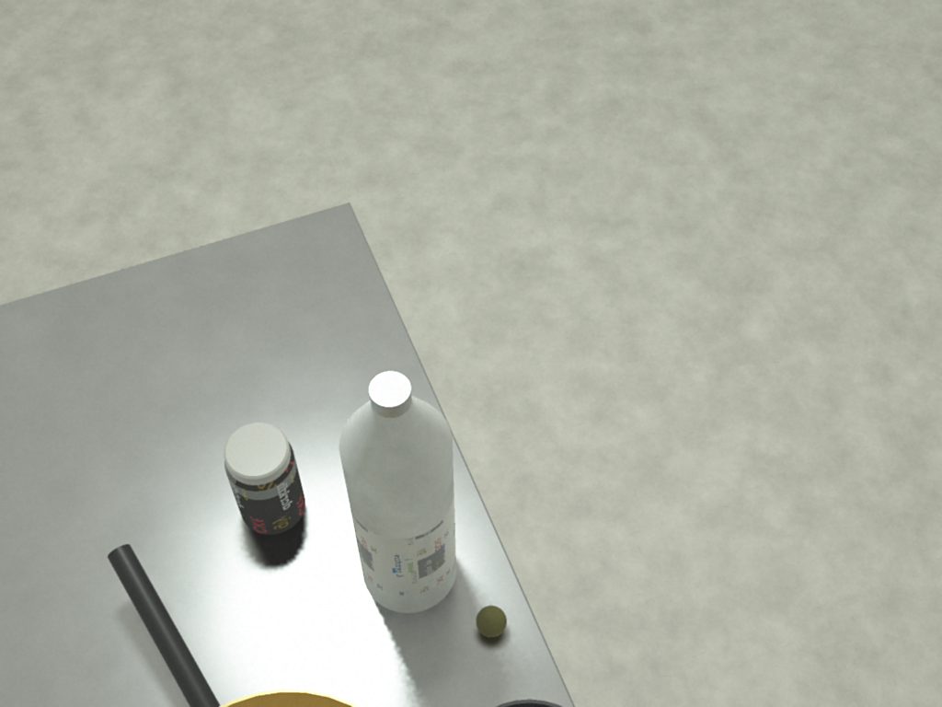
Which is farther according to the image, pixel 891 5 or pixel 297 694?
pixel 891 5

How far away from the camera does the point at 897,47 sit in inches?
99.10

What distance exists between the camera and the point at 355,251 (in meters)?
1.340

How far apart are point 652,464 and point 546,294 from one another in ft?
1.252

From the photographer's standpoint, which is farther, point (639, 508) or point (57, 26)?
point (57, 26)

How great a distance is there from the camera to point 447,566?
3.496ft

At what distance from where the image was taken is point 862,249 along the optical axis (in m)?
2.214

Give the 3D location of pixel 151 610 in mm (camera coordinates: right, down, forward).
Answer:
(-274, 221, 1037)

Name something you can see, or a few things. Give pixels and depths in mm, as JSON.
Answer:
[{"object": "jar", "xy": [264, 478], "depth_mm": 1056}]

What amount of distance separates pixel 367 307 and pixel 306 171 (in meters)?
1.092

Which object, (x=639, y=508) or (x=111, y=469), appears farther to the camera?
(x=639, y=508)

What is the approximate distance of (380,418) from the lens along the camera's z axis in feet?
2.880

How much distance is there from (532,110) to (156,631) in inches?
63.46

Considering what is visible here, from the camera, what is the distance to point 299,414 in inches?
48.08

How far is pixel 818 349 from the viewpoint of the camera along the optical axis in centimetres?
208.9

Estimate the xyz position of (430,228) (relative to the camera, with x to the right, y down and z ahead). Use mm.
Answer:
(-76, -232, 2244)

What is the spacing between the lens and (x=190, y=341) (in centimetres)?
127.2

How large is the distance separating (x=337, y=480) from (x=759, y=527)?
939 mm
